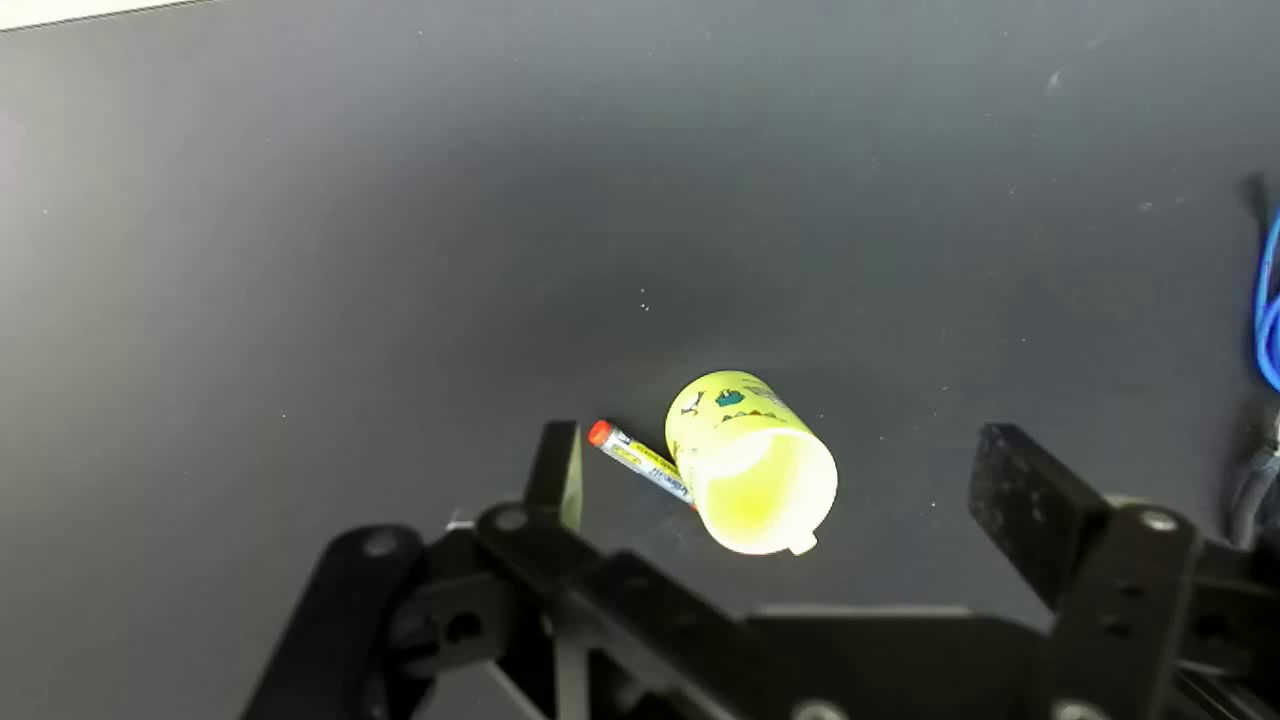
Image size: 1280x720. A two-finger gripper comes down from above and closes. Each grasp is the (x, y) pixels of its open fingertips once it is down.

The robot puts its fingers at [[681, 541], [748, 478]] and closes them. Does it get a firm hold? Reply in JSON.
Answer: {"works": true}

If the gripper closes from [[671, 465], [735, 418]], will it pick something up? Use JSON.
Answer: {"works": false, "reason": "finger_hits_object"}

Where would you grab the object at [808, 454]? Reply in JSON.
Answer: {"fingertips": [[678, 493], [787, 398]]}

